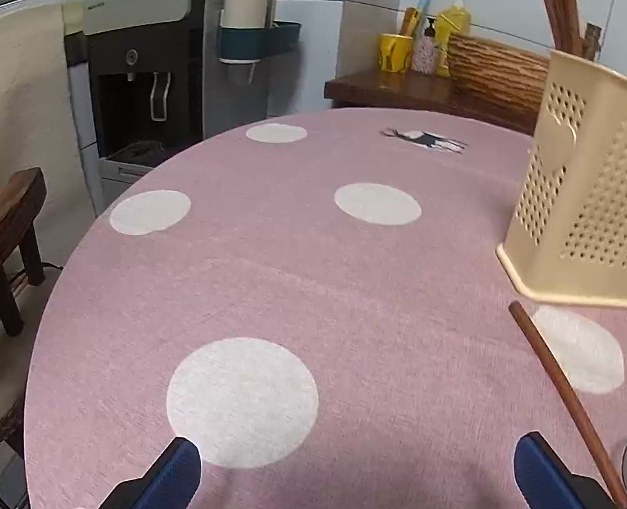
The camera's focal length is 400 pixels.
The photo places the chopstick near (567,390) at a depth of 0.161 m.
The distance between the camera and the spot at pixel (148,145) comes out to 0.865 m.
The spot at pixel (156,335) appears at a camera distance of 0.192 m.
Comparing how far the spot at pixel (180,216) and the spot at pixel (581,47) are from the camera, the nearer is the spot at pixel (581,47).
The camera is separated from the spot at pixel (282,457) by 0.140 m.
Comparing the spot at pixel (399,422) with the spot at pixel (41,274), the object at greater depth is the spot at pixel (41,274).
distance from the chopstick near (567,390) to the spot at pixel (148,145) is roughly 0.941 m
